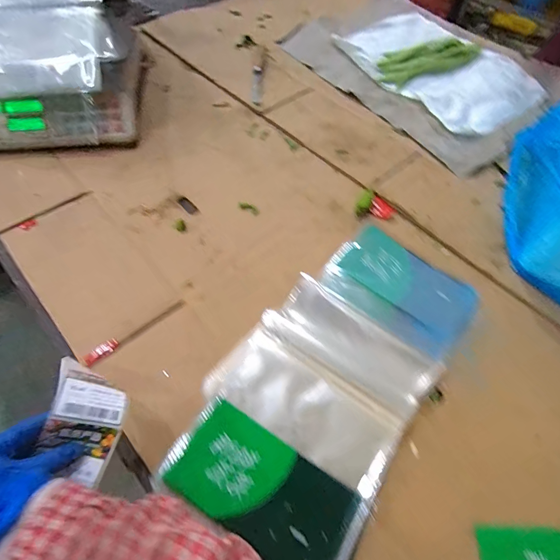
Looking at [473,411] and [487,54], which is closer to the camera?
[473,411]

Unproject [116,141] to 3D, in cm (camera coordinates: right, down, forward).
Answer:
(-29.7, -25.3, 63.9)

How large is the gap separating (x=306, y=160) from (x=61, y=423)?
0.534 metres

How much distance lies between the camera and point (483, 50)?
73.0cm

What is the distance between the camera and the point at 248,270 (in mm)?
530

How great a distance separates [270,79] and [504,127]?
1.559 feet

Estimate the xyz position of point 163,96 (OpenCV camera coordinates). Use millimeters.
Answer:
(-234, -370, 706)

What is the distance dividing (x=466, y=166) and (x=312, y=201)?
0.287 m

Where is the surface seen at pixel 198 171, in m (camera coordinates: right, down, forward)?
(-0.145, -0.194, 0.621)

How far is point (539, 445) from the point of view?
374 mm

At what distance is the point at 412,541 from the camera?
0.335m

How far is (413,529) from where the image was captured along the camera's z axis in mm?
339

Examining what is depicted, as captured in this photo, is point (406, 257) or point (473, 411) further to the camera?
point (406, 257)

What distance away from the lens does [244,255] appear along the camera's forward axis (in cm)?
54.2

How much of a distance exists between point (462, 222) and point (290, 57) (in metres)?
0.527

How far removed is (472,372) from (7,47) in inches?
33.34

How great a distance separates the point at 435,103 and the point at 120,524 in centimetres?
79.1

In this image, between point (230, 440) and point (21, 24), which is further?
point (21, 24)

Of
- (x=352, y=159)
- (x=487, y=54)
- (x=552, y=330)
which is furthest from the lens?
(x=487, y=54)

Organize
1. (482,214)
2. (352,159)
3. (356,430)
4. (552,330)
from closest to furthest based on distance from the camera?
1. (356,430)
2. (552,330)
3. (482,214)
4. (352,159)

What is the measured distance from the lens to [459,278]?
0.498 m

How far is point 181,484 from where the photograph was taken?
13.84 inches

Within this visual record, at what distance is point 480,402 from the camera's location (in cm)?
40.5
